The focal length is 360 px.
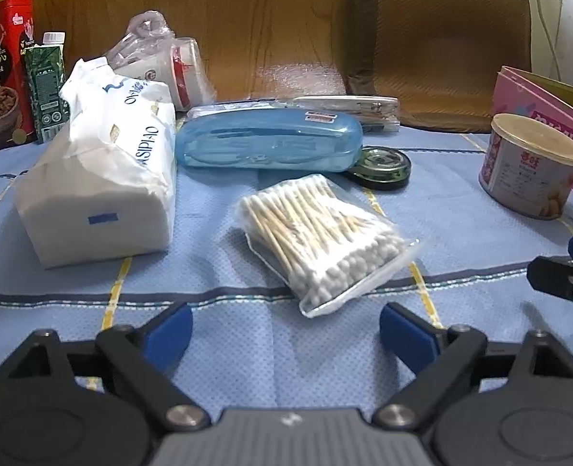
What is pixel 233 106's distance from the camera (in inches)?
14.33

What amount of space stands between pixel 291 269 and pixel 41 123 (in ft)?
1.203

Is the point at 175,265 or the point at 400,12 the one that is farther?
the point at 400,12

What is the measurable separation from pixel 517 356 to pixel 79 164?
0.621 feet

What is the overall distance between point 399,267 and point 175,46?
1.166ft

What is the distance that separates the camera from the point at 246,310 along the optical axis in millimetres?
158

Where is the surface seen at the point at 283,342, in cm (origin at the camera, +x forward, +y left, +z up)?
(14.6, 0.1, -4.6)

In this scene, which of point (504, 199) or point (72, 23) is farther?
point (72, 23)

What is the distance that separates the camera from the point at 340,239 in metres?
0.169

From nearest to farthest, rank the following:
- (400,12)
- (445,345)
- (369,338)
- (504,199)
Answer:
1. (445,345)
2. (369,338)
3. (504,199)
4. (400,12)

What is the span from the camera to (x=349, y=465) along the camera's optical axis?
4.7 centimetres

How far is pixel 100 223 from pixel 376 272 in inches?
5.51

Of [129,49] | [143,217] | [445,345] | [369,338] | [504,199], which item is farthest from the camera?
[129,49]

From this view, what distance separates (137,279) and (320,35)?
43.7 cm

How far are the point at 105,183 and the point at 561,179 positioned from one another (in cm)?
29.2

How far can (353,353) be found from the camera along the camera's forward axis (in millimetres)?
142

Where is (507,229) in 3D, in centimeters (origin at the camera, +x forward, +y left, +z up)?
(21.2, -15.2, 0.2)

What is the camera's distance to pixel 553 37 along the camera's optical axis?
19.41 inches

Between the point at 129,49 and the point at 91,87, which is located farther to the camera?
the point at 129,49

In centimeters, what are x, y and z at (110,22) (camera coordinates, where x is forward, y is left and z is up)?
(38.6, 24.4, 28.7)

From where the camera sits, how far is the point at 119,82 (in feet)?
0.769

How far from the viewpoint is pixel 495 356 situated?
82 mm

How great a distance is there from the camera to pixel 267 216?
0.596ft
